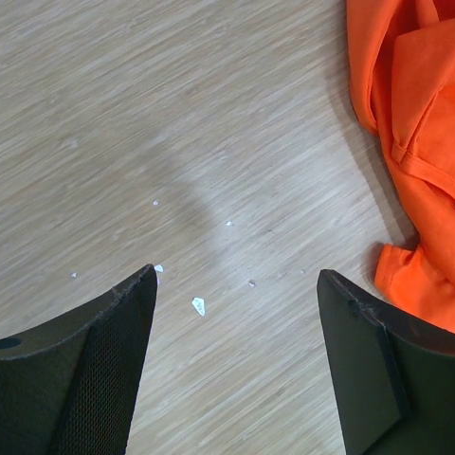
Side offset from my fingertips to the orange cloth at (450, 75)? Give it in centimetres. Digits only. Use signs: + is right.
+14.1
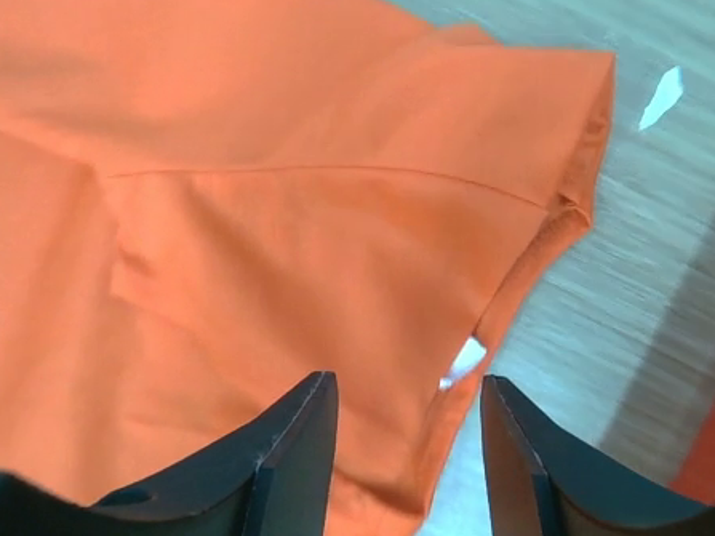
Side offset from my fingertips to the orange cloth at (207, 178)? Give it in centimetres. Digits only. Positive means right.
-8.6
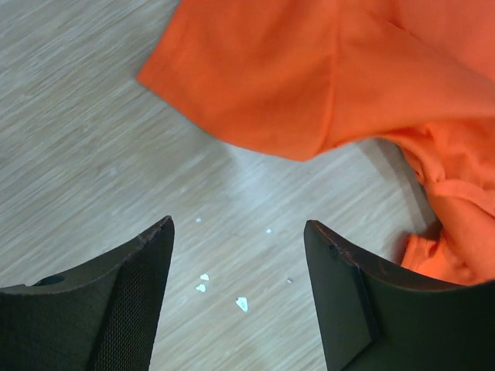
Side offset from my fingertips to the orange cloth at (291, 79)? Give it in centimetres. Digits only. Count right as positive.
+3.2
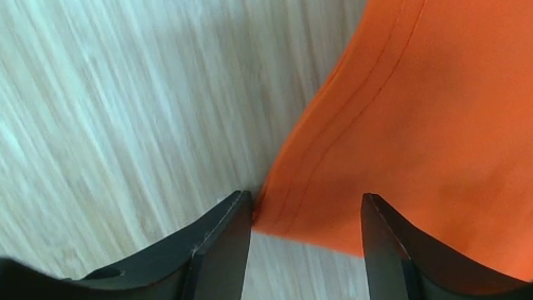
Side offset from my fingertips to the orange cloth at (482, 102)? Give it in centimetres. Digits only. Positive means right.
+6.0
